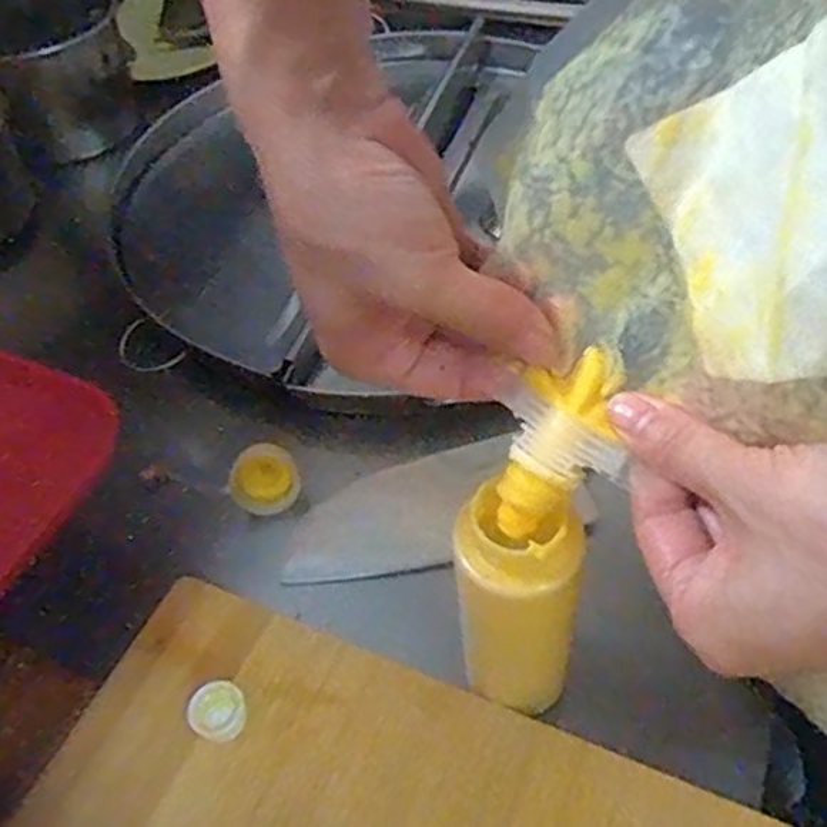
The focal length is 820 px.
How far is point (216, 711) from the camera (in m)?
0.372
